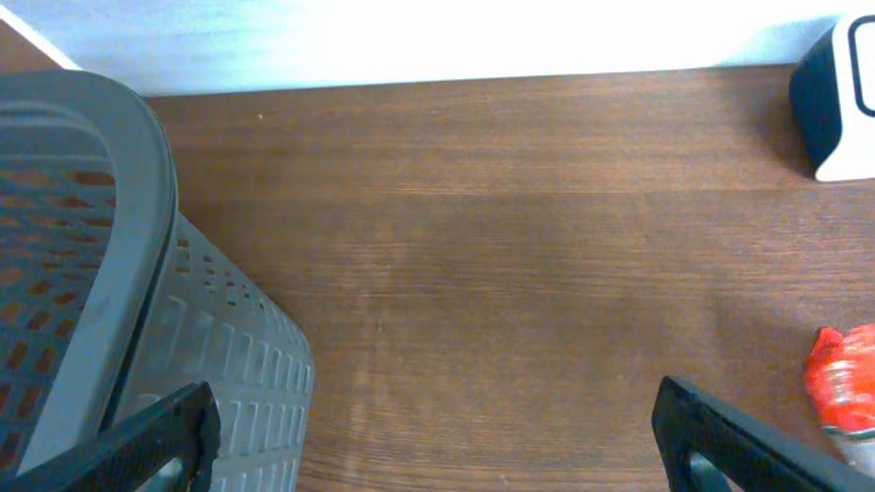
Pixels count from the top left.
Is the grey perforated basket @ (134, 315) inside 50mm of the manipulator's finger tips? (yes/no) -> no
